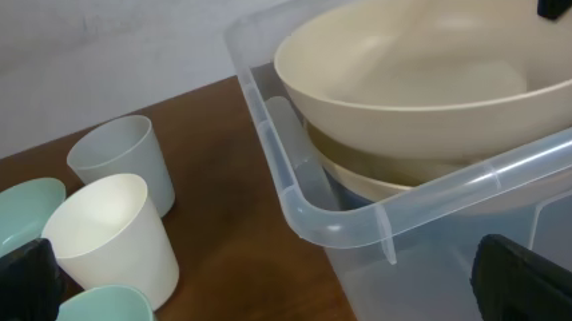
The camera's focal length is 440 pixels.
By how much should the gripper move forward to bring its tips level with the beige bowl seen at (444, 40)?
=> approximately 26.9 cm
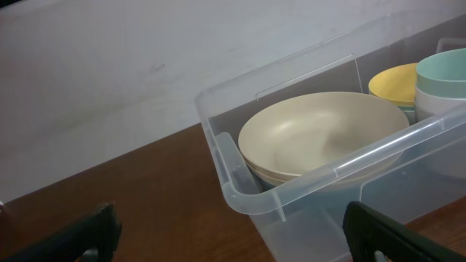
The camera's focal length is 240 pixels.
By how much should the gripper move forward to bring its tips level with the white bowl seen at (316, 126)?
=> approximately 27.4 cm
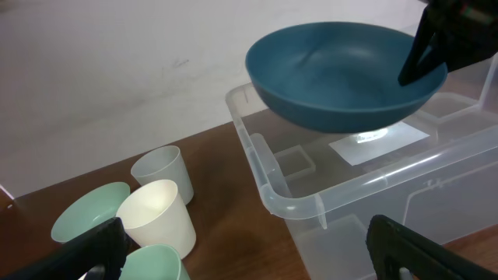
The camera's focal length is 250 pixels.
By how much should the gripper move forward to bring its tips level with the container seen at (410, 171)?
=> approximately 5.3 cm
